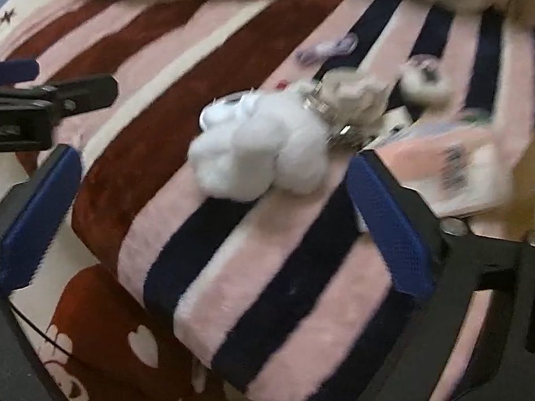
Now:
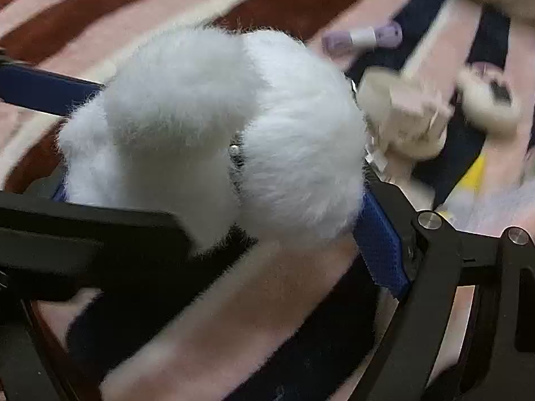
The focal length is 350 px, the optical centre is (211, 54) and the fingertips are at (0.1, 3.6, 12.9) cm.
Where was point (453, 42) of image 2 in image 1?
[398, 42]
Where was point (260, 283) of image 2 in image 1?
[271, 215]
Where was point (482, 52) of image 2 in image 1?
[422, 47]
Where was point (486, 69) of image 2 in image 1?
[423, 60]
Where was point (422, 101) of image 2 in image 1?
[364, 86]
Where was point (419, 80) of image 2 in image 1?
[369, 73]
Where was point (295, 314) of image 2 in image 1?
[296, 234]
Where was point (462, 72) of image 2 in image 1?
[401, 65]
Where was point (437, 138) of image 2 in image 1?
[379, 110]
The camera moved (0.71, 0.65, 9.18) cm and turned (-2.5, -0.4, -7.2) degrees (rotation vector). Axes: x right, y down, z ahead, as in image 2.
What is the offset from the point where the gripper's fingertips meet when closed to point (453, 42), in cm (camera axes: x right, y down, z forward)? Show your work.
Match in image 1: (398, 42)
Lens distortion: too large to triangulate
Depth ≈ 22.4 cm
Right of the camera ≈ 18.8 cm
Down from the camera ≈ -1.0 cm
Offset = (right, down, depth) - fingertips = (18.8, -1.0, 22.4) - (0.1, 3.6, 12.9) = (18.7, -4.6, 9.5) cm
Between the fingers? no
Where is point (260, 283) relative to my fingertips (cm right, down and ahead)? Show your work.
Match in image 1: (271, 215)
Lens distortion: too large to triangulate
Depth ≈ 12.1 cm
Right of the camera ≈ 2.0 cm
Down from the camera ≈ 9.5 cm
Offset = (right, down, depth) - fingertips = (2.0, 9.5, 12.1) - (0.1, 3.6, 12.9) = (1.9, 5.9, -0.8) cm
Between the fingers? no
